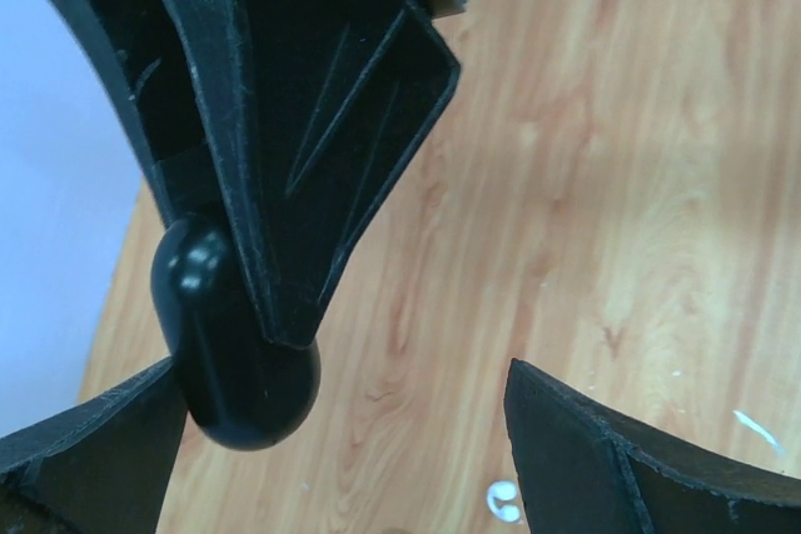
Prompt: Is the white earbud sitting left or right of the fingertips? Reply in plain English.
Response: I'd say right.

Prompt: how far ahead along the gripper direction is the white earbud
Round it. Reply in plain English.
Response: 6 cm in the pointing direction.

